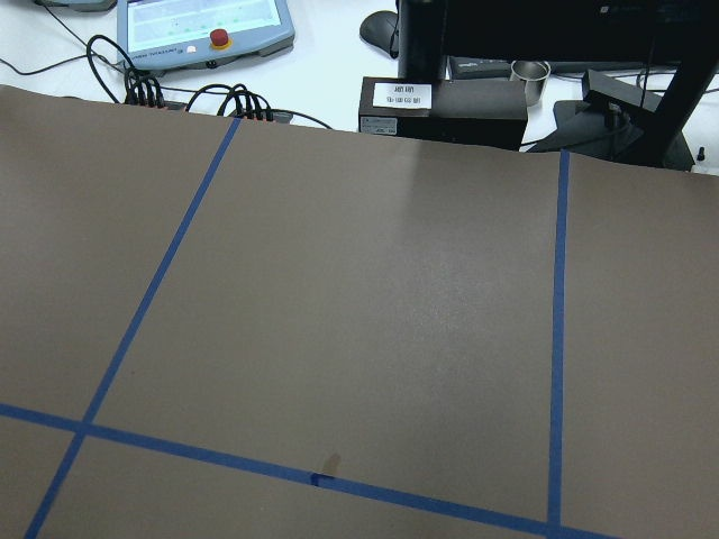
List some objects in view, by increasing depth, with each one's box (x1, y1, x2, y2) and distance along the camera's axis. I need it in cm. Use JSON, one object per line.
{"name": "black monitor", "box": [399, 0, 719, 168], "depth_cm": 59.7}
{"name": "black rectangular box", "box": [358, 77, 528, 149], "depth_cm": 69.1}
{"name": "silver metal cup", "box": [510, 61, 550, 107], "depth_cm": 76.8}
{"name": "black computer mouse", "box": [360, 10, 399, 58], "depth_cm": 87.0}

